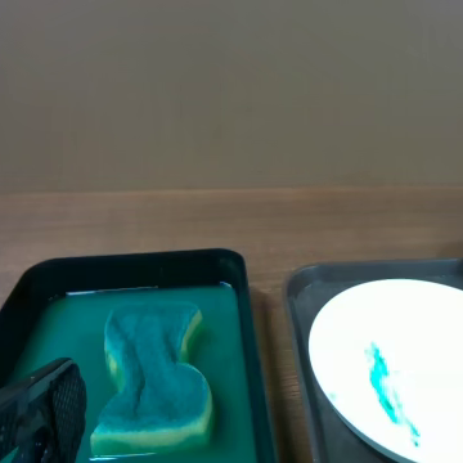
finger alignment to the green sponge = Left by 8.1 cm, down by 13.5 cm.
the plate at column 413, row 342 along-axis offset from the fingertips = 20.0 cm.
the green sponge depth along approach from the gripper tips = 10.2 cm.
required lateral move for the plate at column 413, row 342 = Right.
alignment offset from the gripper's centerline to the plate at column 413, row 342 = Right by 10.0 cm, down by 16.2 cm.
